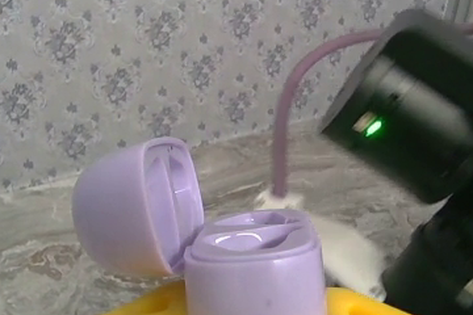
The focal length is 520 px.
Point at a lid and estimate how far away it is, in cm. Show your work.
Pixel: (138, 213)
Edges: (122, 150), (153, 274)
Span in pixels = √((153 - 122)² + (274 - 150)²) = 128 px
Real span ≈ 1.8 cm
Distance from the camera = focal length × real span / span in pixels = 520 × 1.8 / 128 = 7.3 cm
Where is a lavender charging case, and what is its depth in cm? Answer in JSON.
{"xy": [250, 265], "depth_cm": 6.6}
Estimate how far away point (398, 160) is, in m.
0.21
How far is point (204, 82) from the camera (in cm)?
70.3
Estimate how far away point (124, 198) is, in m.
0.07
